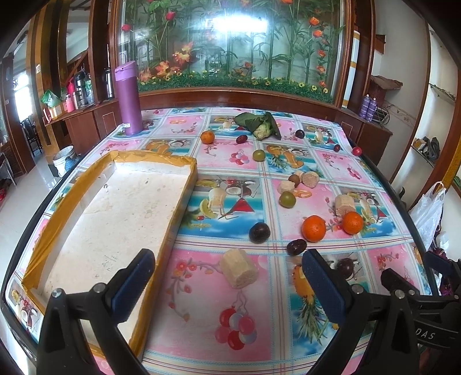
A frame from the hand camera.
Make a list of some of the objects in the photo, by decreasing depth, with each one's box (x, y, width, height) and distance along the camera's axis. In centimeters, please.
- purple bottle: [358, 94, 13, 25]; 95.7 cm
- green round fruit: [252, 149, 14, 13]; 33.7 cm
- purple thermos bottle: [115, 61, 28, 74]; 32.1 cm
- beige root vegetable piece: [301, 171, 19, 17]; 28.8 cm
- beige root vegetable piece: [277, 181, 18, 13]; 27.0 cm
- green round fruit: [279, 191, 17, 17]; 24.9 cm
- beige root vegetable piece: [335, 194, 21, 23]; 23.1 cm
- dark purple grape: [249, 222, 22, 21]; 20.2 cm
- dark purple grape: [286, 239, 21, 17]; 19.3 cm
- dark purple grape: [335, 258, 19, 21]; 16.6 cm
- beige root vegetable piece: [220, 248, 38, 41]; 15.9 cm
- red cherry tomato: [219, 308, 17, 19]; 14.8 cm
- red cherry tomato: [228, 331, 17, 19]; 12.8 cm

